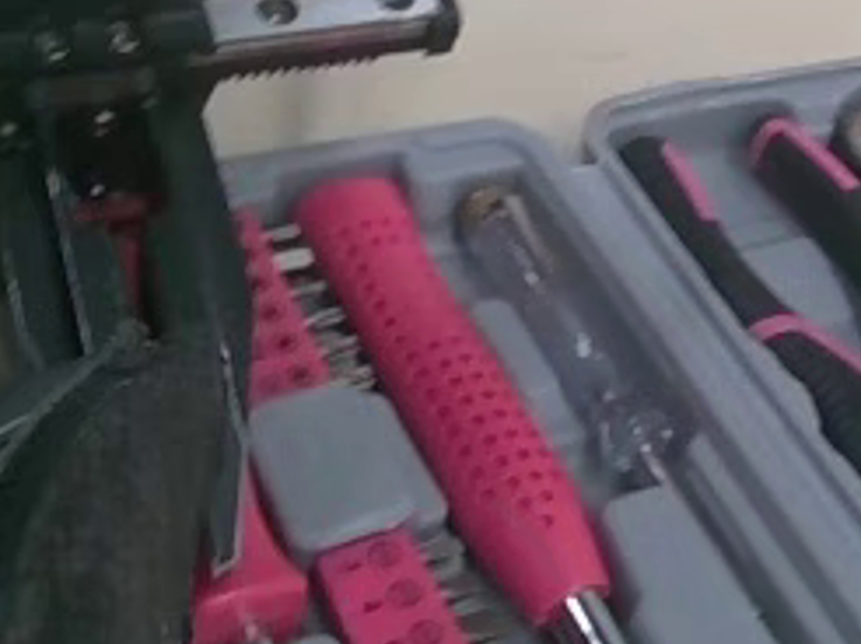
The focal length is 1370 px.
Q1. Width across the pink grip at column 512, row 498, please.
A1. 2.0 cm.

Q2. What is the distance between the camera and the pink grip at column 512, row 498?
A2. 23.2 cm.

